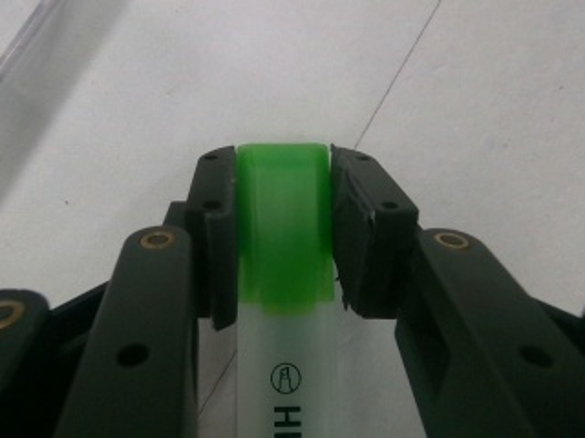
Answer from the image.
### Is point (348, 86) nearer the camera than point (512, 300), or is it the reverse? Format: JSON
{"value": "point (512, 300)"}

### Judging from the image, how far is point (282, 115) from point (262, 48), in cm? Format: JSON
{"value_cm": 2}

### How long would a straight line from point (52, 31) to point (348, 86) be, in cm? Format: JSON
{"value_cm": 9}

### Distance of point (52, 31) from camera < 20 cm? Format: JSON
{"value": true}

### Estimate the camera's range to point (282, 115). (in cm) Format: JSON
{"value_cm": 11}

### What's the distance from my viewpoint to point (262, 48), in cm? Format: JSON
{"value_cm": 11}

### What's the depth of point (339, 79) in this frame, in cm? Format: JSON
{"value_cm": 12}

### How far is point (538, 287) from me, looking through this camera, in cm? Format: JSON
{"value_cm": 12}

